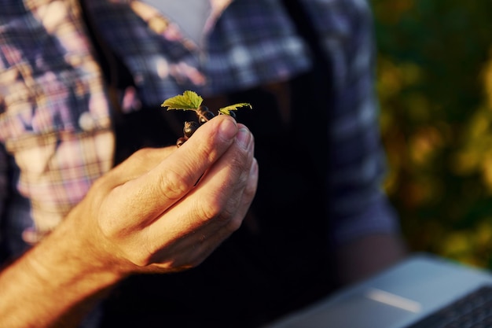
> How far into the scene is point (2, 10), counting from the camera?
about 0.700 metres
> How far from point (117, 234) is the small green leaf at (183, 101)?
about 0.086 metres
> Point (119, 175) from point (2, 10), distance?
about 0.210 metres
